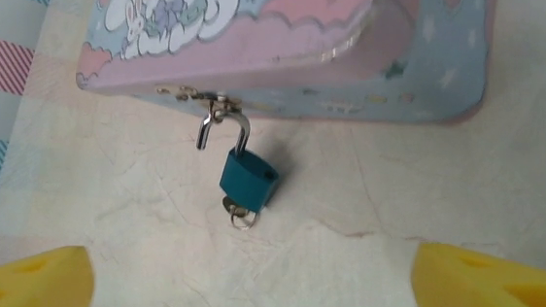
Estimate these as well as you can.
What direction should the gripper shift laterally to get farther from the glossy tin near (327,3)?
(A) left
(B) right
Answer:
(A)
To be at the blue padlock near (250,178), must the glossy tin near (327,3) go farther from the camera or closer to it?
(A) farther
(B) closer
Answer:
(A)
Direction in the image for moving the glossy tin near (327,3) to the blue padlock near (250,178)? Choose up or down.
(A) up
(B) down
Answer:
(B)
